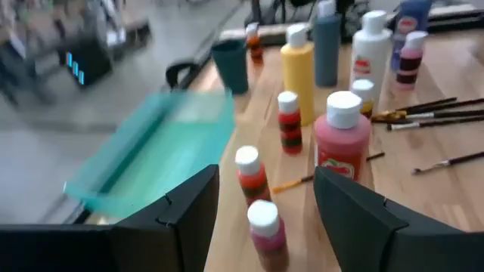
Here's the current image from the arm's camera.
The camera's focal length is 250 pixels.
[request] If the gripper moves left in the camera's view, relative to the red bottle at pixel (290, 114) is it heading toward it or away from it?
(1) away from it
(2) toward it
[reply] 1
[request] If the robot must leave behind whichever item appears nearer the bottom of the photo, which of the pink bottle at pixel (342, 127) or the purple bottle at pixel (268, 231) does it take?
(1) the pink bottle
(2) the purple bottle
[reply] 1
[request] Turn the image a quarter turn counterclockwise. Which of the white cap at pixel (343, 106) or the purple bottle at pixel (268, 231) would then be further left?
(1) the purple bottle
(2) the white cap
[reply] 2
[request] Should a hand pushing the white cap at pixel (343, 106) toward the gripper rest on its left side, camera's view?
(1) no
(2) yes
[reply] 1
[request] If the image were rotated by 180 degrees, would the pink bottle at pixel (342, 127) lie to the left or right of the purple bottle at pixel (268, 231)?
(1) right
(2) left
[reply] 2
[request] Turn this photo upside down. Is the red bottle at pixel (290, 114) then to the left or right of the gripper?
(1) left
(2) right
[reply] 1
